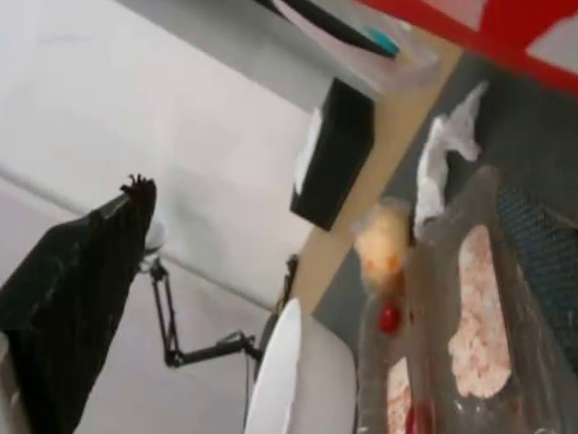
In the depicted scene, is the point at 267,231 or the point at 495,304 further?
the point at 267,231

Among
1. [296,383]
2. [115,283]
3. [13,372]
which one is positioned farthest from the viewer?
[296,383]

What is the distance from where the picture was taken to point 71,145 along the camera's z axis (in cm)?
104.7

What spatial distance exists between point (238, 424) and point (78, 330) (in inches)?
55.80

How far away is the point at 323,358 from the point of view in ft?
1.692

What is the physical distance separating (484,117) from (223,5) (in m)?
0.713

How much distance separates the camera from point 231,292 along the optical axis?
4.110ft

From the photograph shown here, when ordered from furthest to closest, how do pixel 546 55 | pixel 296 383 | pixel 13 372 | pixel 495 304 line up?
1. pixel 296 383
2. pixel 495 304
3. pixel 546 55
4. pixel 13 372

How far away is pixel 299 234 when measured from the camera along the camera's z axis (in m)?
1.088

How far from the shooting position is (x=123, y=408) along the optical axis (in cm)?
128.8

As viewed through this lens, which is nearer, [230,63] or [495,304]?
[495,304]

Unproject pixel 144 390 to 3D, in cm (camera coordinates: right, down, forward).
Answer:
(-46.5, 41.8, 134.0)

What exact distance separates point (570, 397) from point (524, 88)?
0.711 ft

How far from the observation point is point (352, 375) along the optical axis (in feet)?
1.738

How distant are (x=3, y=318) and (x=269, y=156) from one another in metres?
0.907

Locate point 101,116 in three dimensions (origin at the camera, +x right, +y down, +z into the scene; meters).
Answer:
(-0.452, -0.183, 0.983)

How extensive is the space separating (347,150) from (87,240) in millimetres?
731

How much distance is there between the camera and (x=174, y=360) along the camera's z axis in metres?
1.117

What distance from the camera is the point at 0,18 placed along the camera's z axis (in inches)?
34.85

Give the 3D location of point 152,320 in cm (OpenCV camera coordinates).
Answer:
(-42.7, 24.1, 130.2)

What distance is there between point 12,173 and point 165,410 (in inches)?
27.45

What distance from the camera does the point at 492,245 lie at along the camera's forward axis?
35.3 centimetres

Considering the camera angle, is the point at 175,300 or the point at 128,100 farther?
the point at 175,300
